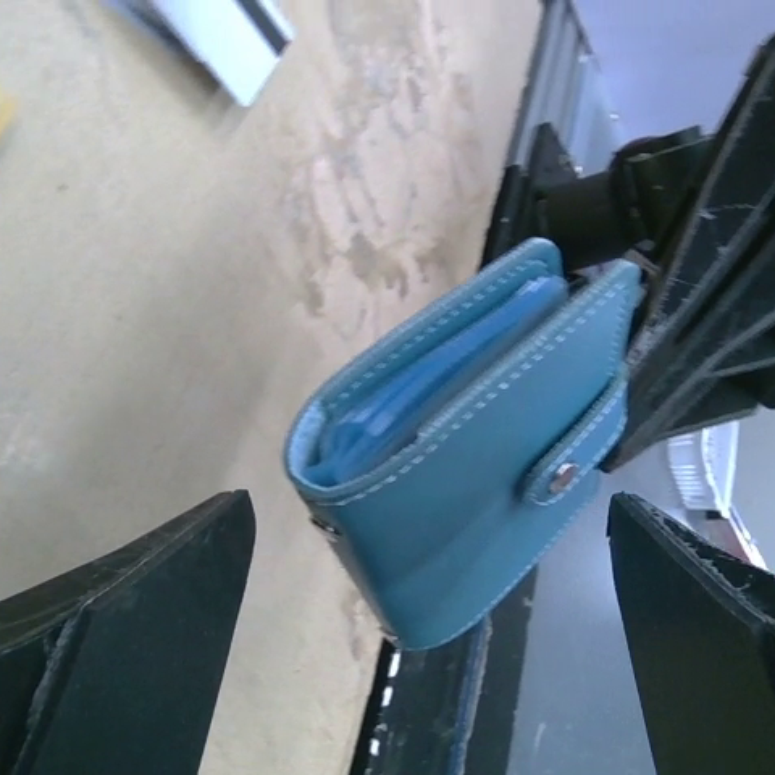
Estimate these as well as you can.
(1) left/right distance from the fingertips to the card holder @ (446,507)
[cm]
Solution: 0.4 centimetres to the right
